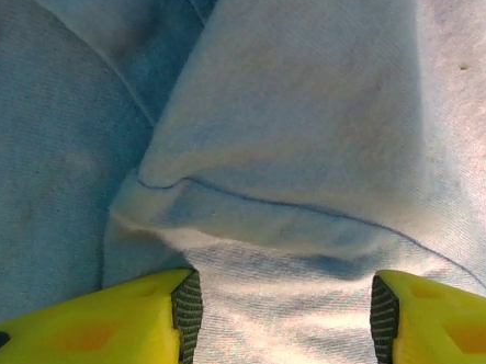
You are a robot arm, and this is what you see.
- Up/down to aim the jaws at the cloth at (x=387, y=99) (camera frame): Up.
- lateral correction for the cloth at (x=387, y=99): Right.
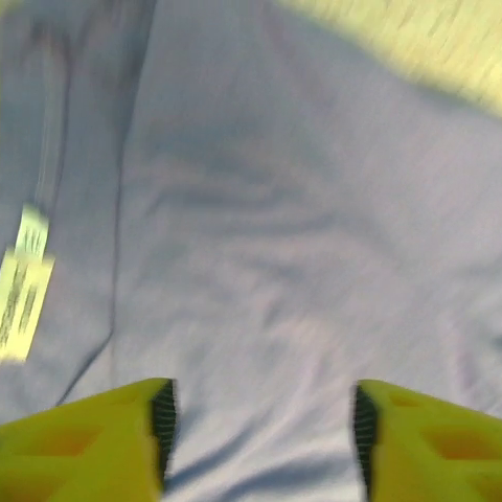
- lateral correction for the cloth at (x=288, y=224): Right.
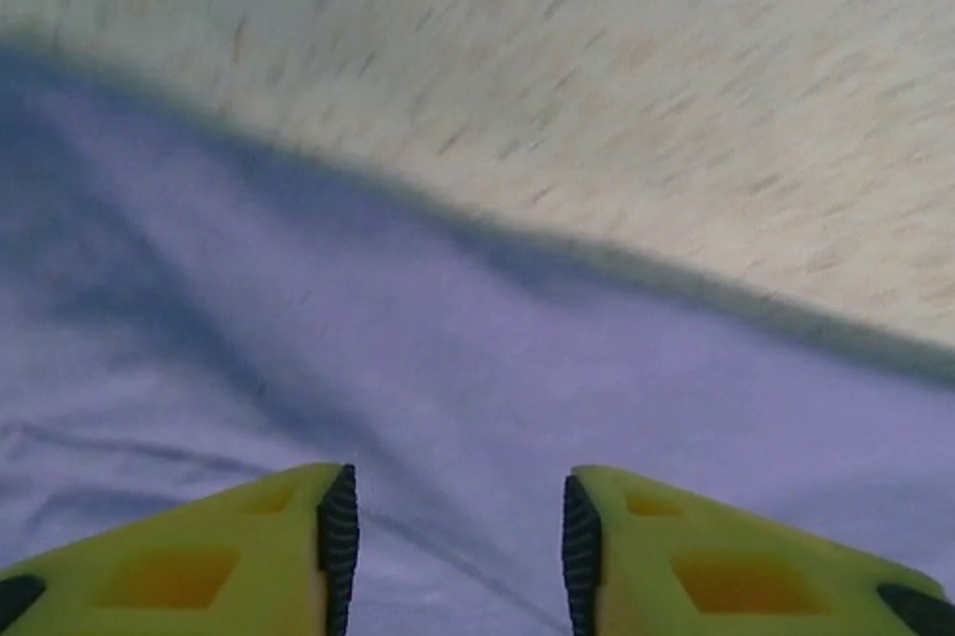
- lateral correction for the cloth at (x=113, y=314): Left.
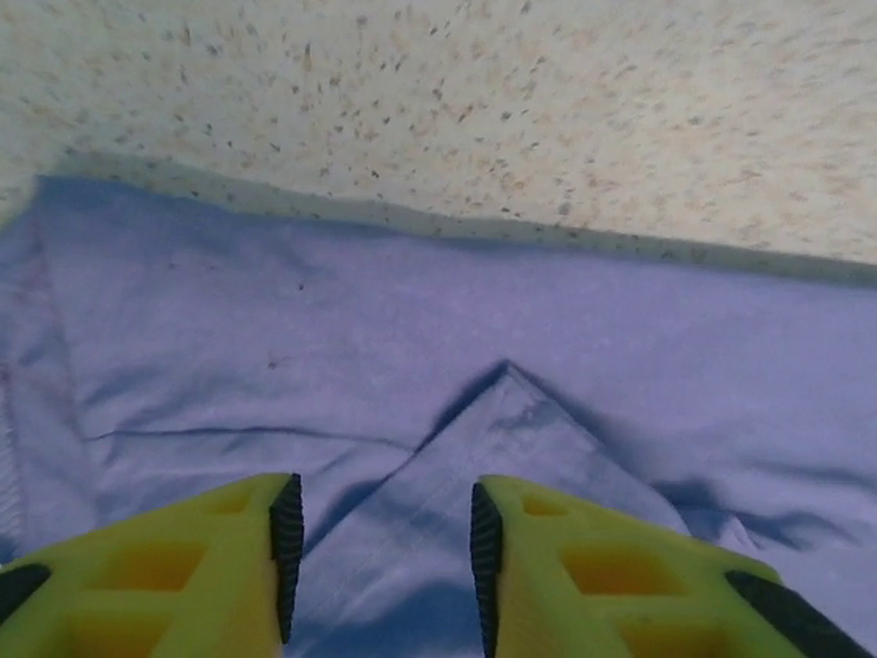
- lateral correction for the cloth at (x=141, y=351): Left.
